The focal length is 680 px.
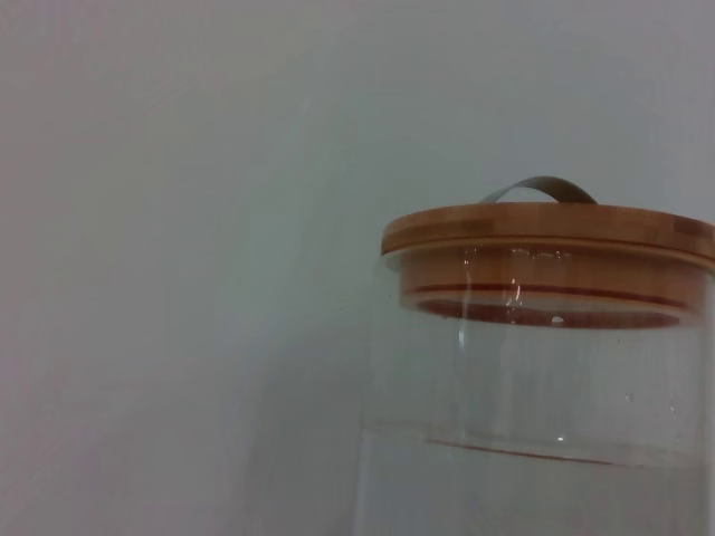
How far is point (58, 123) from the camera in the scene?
1.328 feet

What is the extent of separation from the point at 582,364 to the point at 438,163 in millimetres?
199

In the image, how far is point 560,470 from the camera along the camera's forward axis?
0.824 ft

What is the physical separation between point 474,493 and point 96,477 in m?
0.222

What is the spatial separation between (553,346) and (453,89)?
0.228 m

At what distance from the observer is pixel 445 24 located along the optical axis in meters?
0.448

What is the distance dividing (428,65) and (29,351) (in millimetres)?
296

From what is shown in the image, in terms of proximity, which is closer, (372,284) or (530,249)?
(530,249)

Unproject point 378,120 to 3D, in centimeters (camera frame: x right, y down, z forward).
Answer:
(1.8, -9.6, 43.1)

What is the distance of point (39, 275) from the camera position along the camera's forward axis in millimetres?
389

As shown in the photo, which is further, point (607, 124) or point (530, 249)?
point (607, 124)

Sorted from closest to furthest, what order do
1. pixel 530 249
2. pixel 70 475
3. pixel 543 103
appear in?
1. pixel 530 249
2. pixel 70 475
3. pixel 543 103

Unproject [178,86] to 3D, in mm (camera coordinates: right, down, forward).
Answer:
(-105, -113, 418)

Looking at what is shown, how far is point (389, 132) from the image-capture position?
16.95 inches

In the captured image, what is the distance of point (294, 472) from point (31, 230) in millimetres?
204

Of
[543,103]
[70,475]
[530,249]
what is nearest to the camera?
[530,249]

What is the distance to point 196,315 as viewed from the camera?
397mm

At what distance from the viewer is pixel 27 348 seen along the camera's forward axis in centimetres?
38.2

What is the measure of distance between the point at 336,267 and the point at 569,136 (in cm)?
17.7

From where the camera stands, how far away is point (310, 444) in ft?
1.290

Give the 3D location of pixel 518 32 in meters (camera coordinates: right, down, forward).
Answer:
(0.112, -0.158, 0.454)

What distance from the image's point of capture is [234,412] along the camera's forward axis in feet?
1.282

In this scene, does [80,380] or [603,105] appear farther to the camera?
[603,105]
